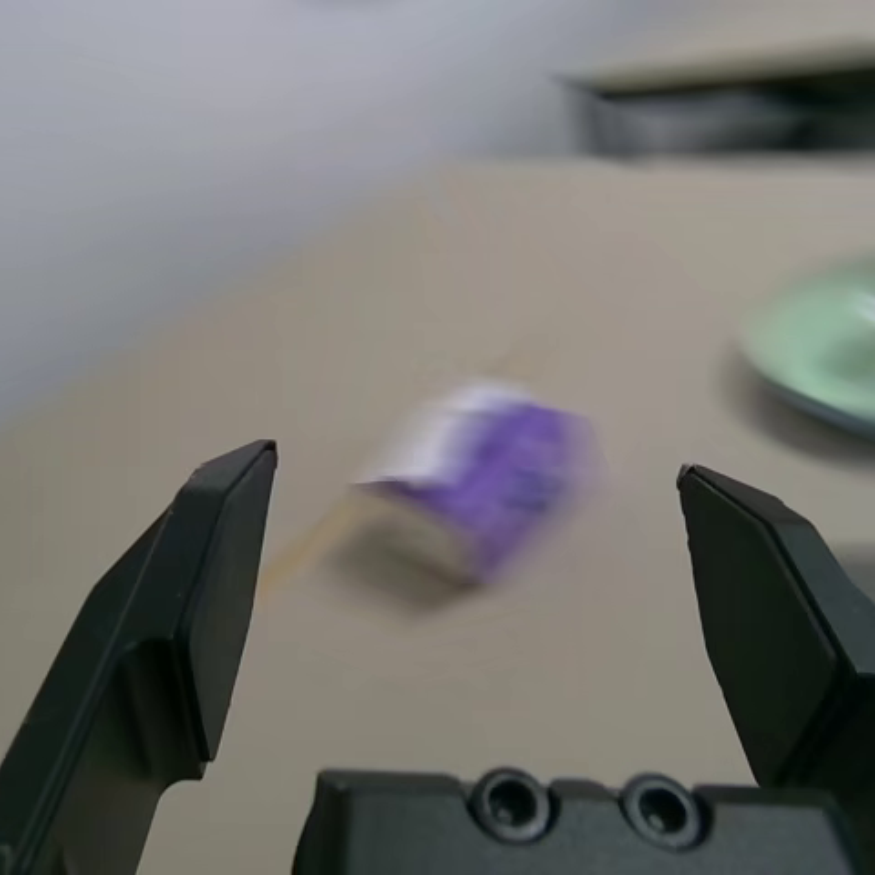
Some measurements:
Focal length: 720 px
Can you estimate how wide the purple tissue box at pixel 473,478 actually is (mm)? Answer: 134 mm or so.
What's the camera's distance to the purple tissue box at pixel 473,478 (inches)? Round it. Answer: 18 in.
